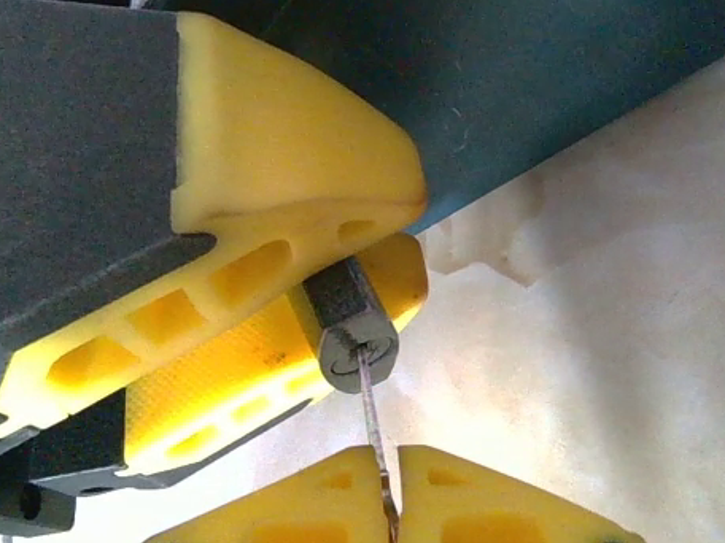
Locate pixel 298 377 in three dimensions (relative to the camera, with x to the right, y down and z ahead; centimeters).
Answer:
(-1.1, 1.8, 10.9)

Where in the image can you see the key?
(372,418)

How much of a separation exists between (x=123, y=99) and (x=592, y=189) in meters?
0.084

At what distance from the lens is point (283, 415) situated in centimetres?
12.1

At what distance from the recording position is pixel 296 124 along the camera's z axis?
0.081 m

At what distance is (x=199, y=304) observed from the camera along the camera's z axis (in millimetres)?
78

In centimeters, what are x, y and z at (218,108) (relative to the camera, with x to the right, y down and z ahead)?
(-1.8, -2.0, 7.7)

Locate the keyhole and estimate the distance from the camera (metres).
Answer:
(356,353), 0.096 metres

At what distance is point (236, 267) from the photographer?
79 millimetres

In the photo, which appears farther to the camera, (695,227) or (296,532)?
(695,227)

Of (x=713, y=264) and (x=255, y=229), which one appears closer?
(x=255, y=229)

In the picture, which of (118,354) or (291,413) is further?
(291,413)

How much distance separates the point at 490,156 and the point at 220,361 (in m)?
0.063

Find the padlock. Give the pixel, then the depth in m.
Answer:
(348,315), 0.090 m

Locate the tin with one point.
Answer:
(555,11)

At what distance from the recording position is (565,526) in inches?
2.67

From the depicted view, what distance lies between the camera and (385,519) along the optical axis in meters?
0.070

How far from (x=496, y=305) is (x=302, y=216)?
0.214 ft

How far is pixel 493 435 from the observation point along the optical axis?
0.121 metres

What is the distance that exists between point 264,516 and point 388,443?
7.6 centimetres

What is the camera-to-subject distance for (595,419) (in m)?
0.103
